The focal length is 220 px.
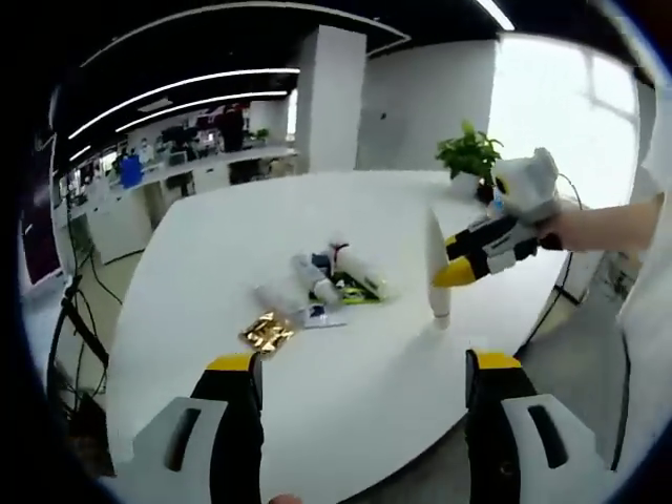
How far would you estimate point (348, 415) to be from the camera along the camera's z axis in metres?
0.200

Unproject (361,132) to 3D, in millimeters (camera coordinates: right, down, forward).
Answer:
(57, -2101, 3292)

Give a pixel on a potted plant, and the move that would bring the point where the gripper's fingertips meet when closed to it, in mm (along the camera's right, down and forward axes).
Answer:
[469,158], offset (514, -512, 729)

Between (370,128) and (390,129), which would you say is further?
(370,128)

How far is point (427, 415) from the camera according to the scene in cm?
20.0

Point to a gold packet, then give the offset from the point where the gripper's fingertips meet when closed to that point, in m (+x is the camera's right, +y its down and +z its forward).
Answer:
(268,333), offset (-0.124, 0.054, 0.158)

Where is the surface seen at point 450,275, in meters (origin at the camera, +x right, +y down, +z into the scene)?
(0.102, 0.018, 0.230)

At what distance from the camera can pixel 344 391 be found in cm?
22.7

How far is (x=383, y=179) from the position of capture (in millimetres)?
1160

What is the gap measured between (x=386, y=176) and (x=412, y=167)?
1991 mm

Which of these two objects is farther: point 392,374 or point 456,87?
point 456,87

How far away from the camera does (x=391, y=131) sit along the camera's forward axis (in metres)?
2.907

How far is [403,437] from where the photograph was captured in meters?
0.178

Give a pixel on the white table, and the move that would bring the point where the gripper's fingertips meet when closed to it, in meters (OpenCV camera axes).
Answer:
[347, 399], offset (-0.010, 0.110, 0.093)

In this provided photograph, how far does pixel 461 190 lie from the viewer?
96.7cm

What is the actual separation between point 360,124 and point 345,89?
3.277ft

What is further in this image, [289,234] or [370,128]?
[370,128]

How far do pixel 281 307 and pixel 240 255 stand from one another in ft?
0.707

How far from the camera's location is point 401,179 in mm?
1210

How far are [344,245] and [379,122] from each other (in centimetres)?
331.3
